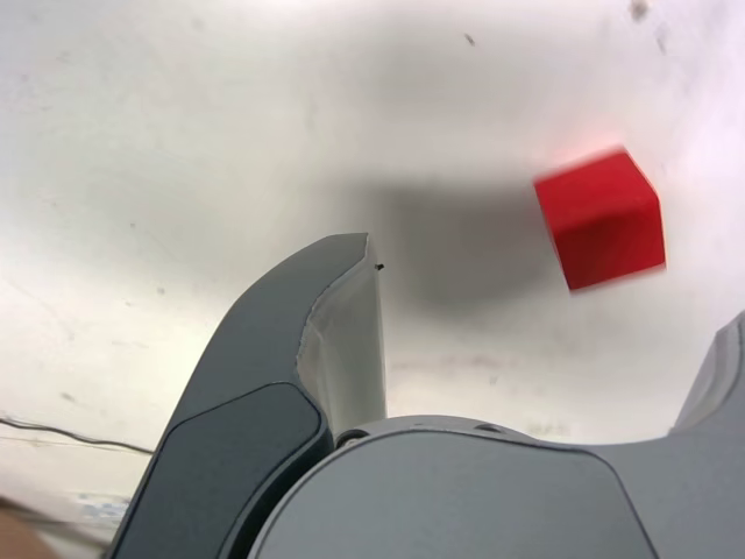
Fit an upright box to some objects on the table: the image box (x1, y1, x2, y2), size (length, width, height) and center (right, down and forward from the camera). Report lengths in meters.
1. red cube: [534, 150, 665, 290]; [0.040, 0.034, 0.042]; [0.097, -0.028, 0.199] m

